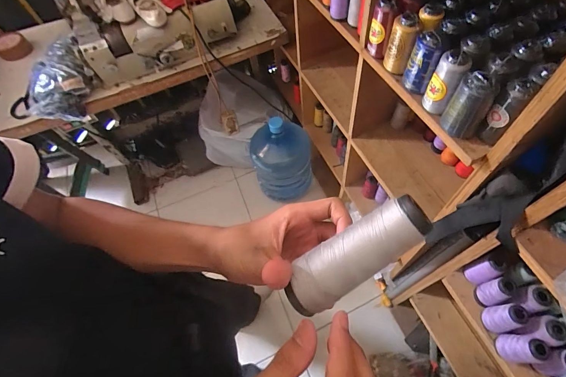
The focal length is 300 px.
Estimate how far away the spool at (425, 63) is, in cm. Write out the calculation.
Edge pixels: (435, 31), (411, 93)
True size ≈ 11.5 cm
Size in the image = sqrt((435 - 411)^2 + (93 - 31)^2) = 66 px
Distance from the camera = focal length * true size / size in the image = 300 * 11.5 / 66 = 52.3 cm
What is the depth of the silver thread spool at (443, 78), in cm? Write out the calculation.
Edge pixels: (463, 51), (425, 110)
True size ≈ 11.5 cm
Size in the image = sqrt((463 - 425)^2 + (110 - 51)^2) = 70 px
Distance from the camera = focal length * true size / size in the image = 300 * 11.5 / 70 = 49.3 cm
